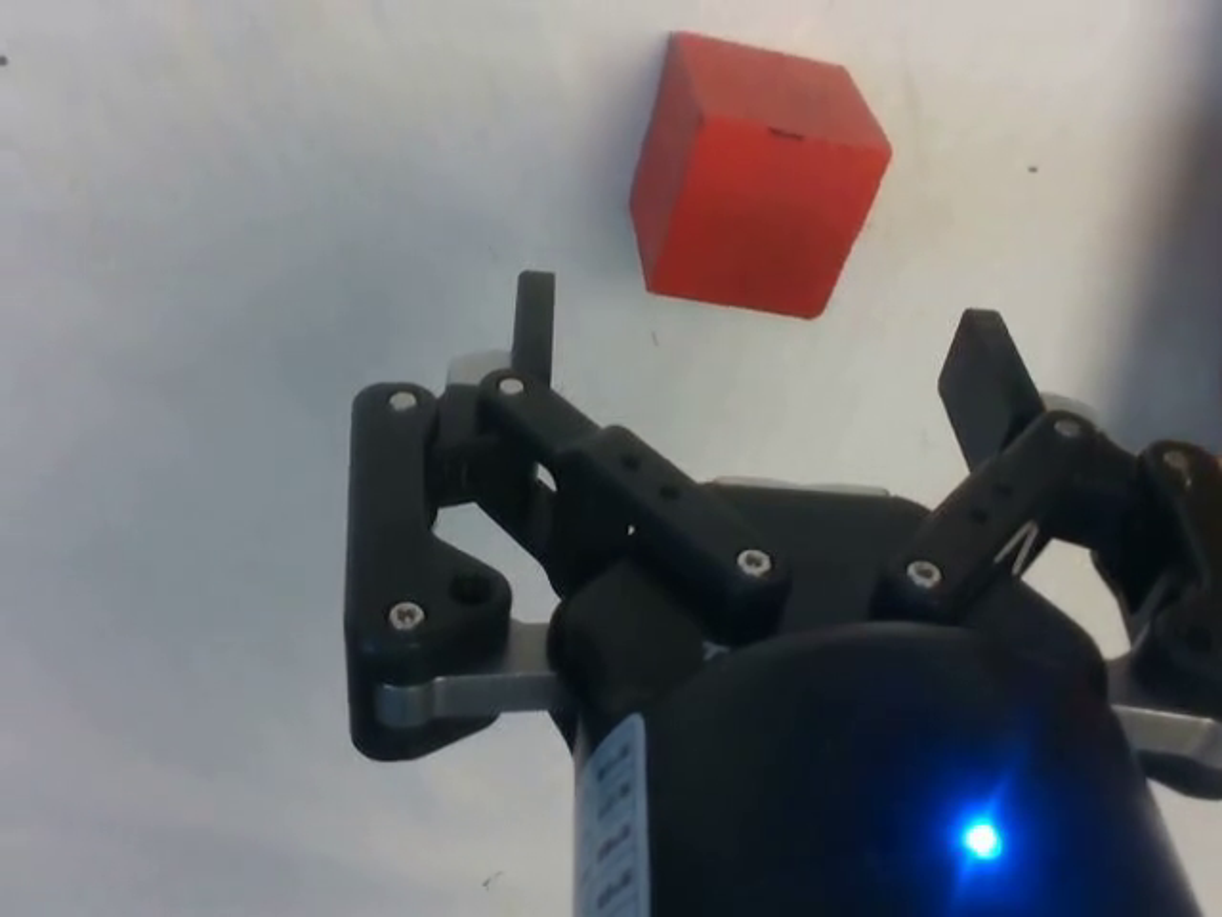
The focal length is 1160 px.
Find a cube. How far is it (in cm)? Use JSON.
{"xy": [758, 172], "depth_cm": 27.5}
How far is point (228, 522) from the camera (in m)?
0.401
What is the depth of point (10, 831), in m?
0.505
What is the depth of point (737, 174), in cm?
27.5
